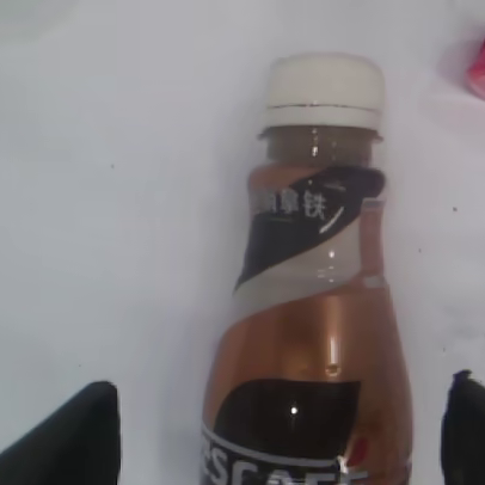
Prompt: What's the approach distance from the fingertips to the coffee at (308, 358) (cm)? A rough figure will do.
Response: 2 centimetres.

